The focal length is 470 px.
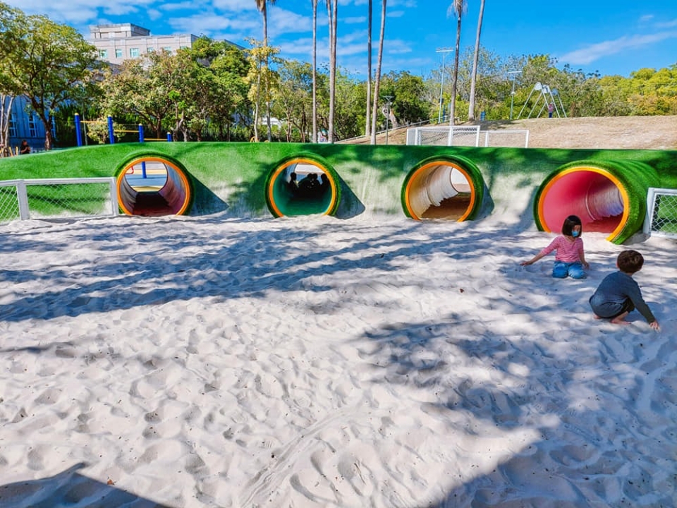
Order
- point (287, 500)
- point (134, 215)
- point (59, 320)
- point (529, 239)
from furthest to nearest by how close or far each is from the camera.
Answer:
point (134, 215) → point (529, 239) → point (59, 320) → point (287, 500)

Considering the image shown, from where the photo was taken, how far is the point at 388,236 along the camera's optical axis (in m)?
9.36

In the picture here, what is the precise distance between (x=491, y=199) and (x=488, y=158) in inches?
38.3

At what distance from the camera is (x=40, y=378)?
146 inches

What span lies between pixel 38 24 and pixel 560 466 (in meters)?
29.0

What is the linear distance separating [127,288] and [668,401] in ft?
18.6

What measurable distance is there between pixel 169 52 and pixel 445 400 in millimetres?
39982

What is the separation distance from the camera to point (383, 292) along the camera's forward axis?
589 centimetres

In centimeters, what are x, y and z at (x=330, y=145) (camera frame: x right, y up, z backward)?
(-20, 273, -1170)

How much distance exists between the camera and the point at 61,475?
2672 millimetres

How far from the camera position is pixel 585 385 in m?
3.67

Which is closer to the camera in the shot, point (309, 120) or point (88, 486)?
point (88, 486)

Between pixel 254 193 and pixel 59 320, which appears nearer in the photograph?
pixel 59 320

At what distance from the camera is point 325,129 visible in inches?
2168

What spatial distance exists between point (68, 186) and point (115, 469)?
33.0 ft

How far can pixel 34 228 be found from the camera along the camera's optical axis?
954 cm

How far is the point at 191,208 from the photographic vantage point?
1168cm

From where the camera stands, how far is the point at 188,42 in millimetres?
75375

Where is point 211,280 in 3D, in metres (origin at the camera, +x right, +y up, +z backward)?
(-1.71, -0.35, -6.30)

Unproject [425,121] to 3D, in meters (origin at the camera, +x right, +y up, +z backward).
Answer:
(10.06, 15.31, -53.94)

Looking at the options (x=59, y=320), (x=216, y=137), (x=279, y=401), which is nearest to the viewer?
(x=279, y=401)

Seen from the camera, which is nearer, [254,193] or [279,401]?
[279,401]

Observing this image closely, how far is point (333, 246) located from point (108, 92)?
30573 millimetres
